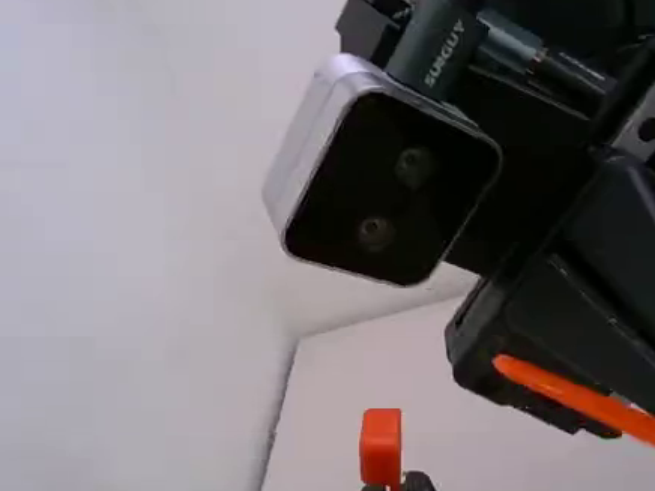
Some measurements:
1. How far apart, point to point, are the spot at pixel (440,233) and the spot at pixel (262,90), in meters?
~0.797 m
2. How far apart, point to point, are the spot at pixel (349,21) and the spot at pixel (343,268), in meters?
~0.060 m
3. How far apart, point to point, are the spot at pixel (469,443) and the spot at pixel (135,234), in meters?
~0.455 m
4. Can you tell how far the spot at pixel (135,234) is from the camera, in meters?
~0.694 m
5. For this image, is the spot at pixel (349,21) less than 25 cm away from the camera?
Yes
